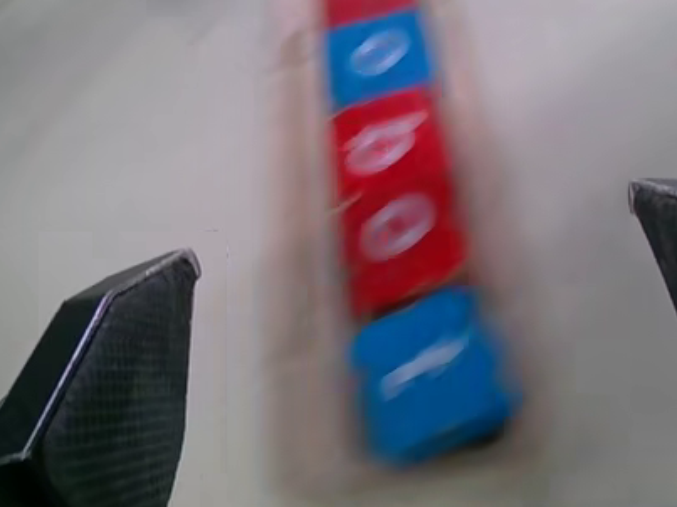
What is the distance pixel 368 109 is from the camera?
18.2 centimetres

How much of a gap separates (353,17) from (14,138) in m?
0.117

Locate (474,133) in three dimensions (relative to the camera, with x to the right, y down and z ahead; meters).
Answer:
(0.038, -0.033, 0.182)

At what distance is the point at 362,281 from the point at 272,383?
0.032 m

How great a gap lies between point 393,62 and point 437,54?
18 mm

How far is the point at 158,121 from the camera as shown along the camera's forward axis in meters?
0.205

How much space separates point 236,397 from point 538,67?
0.407 feet

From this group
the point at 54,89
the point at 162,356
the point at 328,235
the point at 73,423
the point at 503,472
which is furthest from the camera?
the point at 54,89

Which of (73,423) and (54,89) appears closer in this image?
(73,423)

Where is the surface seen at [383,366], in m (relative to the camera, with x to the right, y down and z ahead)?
(0.010, 0.025, 0.149)

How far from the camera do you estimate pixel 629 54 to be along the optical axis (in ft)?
0.612

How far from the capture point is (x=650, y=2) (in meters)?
0.194

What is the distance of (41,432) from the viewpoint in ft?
0.207

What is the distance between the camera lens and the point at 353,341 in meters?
0.156

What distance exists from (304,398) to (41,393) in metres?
0.093

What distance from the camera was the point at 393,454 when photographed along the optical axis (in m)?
0.141

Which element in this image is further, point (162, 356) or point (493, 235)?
point (493, 235)

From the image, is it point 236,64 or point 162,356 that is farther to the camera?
point 236,64

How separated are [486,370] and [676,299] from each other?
0.185 feet

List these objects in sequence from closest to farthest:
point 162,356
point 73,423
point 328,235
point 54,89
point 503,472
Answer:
point 73,423 → point 162,356 → point 503,472 → point 328,235 → point 54,89

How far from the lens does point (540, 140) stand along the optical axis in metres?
0.178

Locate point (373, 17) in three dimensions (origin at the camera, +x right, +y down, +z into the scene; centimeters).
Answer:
(1.1, -7.2, 19.7)

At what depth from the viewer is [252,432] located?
15.4cm
